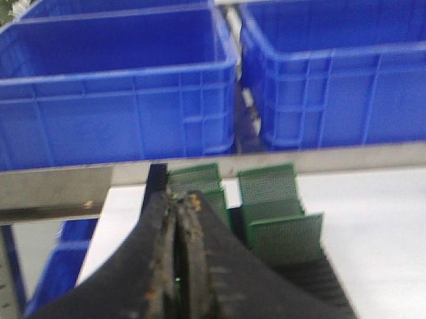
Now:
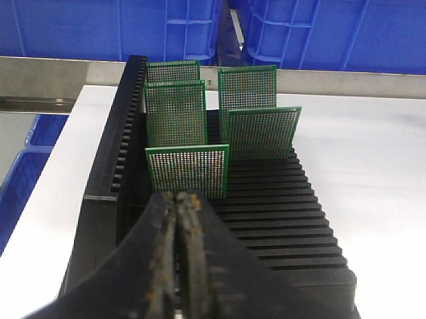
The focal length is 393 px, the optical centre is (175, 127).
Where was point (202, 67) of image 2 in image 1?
[221, 159]
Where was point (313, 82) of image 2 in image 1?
[336, 160]
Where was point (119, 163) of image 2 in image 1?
hidden
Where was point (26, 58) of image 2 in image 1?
[55, 169]
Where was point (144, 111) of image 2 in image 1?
hidden
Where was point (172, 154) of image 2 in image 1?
hidden
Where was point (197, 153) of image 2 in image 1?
hidden
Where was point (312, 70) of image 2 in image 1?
[332, 148]
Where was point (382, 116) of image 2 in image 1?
[414, 190]
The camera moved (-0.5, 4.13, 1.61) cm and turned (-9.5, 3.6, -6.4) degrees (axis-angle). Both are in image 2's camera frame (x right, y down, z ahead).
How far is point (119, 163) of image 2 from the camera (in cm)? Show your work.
Match in image 1: hidden, so can't triangulate
Estimated depth ≈ 25.6 cm
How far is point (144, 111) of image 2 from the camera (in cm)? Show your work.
Match in image 1: hidden, so can't triangulate
Estimated depth ≈ 38.1 cm
